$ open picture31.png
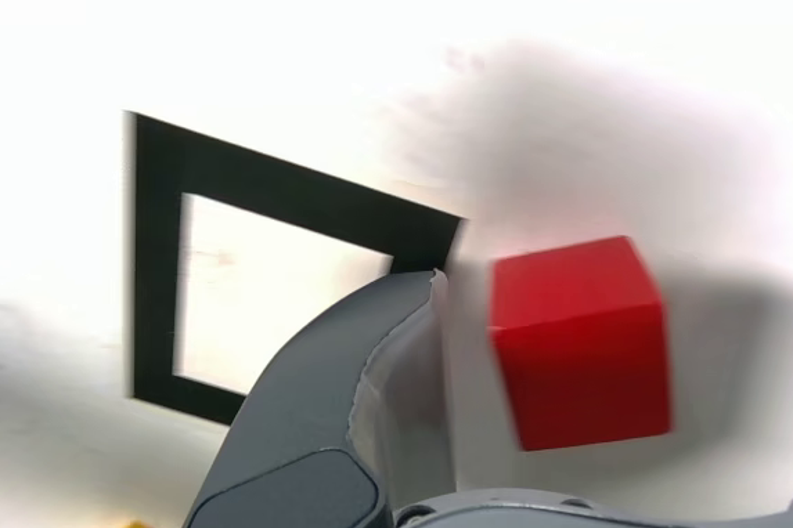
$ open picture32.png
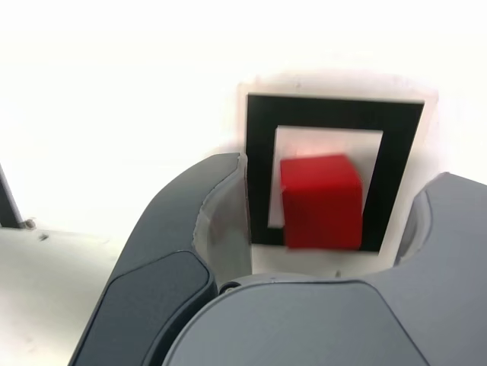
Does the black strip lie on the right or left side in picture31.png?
Left
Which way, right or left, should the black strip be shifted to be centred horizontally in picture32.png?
Left
